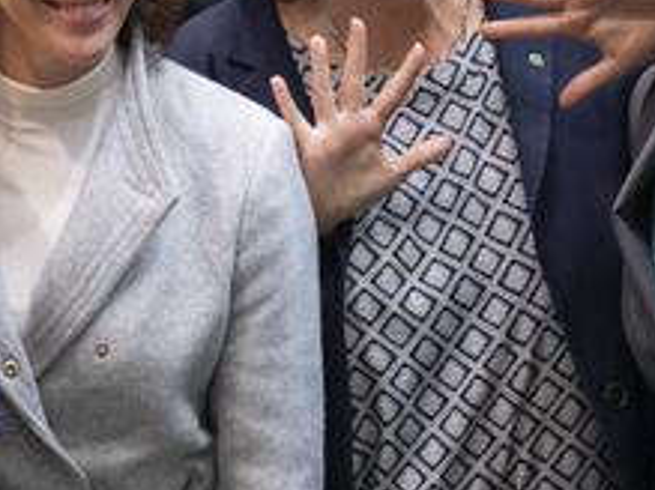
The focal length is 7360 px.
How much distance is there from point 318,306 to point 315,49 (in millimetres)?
321

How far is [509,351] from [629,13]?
41 centimetres

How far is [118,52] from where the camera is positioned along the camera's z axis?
775 cm

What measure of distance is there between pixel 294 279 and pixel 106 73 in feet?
0.97

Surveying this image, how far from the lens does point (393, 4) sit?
823 cm

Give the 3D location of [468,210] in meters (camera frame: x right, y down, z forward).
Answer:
(0.16, -0.04, 8.13)

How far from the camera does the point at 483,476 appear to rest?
804 cm

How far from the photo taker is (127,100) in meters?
7.72

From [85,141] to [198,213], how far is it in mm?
156

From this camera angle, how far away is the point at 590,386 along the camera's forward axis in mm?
8034

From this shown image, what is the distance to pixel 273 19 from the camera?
27.3ft

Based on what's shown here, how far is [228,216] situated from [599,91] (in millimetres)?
757

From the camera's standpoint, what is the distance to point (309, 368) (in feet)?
25.2

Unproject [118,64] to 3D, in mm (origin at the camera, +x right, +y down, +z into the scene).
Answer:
(-220, -190, 7740)

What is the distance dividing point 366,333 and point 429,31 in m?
0.40

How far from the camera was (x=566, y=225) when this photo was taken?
8.09 m

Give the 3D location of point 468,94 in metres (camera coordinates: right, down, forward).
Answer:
(0.16, -0.17, 8.19)

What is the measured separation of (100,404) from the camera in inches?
297
